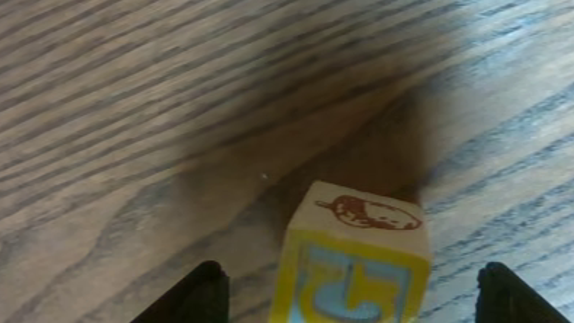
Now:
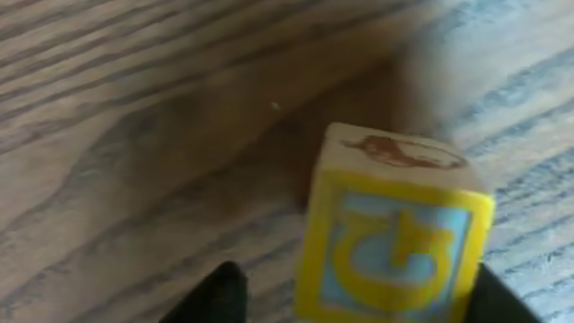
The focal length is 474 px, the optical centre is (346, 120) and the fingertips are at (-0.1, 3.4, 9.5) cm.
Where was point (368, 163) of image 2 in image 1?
[331, 223]
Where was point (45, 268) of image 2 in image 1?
[83, 315]
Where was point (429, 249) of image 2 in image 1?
[377, 297]
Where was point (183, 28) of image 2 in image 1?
[187, 115]
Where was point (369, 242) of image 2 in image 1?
[328, 289]
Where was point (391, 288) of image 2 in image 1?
out of view
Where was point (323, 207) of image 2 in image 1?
[290, 259]
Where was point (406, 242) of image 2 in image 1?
[358, 290]
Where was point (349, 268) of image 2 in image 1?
[311, 310]
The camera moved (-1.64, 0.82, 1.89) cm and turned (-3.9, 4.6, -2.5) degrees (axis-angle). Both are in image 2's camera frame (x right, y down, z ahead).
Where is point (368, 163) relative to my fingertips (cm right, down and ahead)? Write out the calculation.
Same point in image 1: (331, 223)
Lens distortion: small
Corrected for the turn = (331, 223) rotated by (3.9, -4.6, 2.5) degrees = (289, 189)
Shift in x = 289 − 368 = -79 px
Pixels from centre = 289 − 346 = -57 px
Depth = (focal length × move right − pixels from centre × move ahead) / shift = (474 × (-1.64) − (-57) × 1.89) / (-79) = (-777.36 − (-107.73)) / (-79) = -669.63 / (-79) = 8.5 cm
Right of the camera = (x − centre x) × depth / focal length = (368 − 346) × 8.5 / 474 = 0.4 cm
Down from the camera = (y − centre y) × depth / focal length = (163 − 120) × 8.5 / 474 = 0.8 cm
From the fingertips = (right, down, depth) − fingertips = (0.4, 0.8, 8.5) − (-0.1, 3.4, 9.5) = (0.5, -2.6, -1.0) cm
Between the fingers? no
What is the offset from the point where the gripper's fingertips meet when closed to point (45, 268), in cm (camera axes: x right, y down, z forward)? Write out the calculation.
Same point in image 1: (83, 315)
Lens distortion: small
Corrected for the turn = (83, 315) rotated by (3.9, -4.6, 2.5) degrees = (30, 274)
Shift in x = 30 − 45 = -15 px
Pixels from centre = 30 − 346 = -316 px
Depth = (focal length × move right − pixels from centre × move ahead) / shift = (474 × (-1.64) − (-316) × 1.89) / (-15) = (-777.36 − (-597.24)) / (-15) = -180.12 / (-15) = 12.0 cm
Right of the camera = (x − centre x) × depth / focal length = (45 − 346) × 12.0 / 474 = -7.6 cm
Down from the camera = (y − centre y) × depth / focal length = (268 − 120) × 12.0 / 474 = 3.7 cm
From the fingertips = (right, down, depth) − fingertips = (-7.6, 3.7, 12.0) − (-0.1, 3.4, 9.5) = (-7.5, 0.3, 2.5) cm
Between the fingers? no
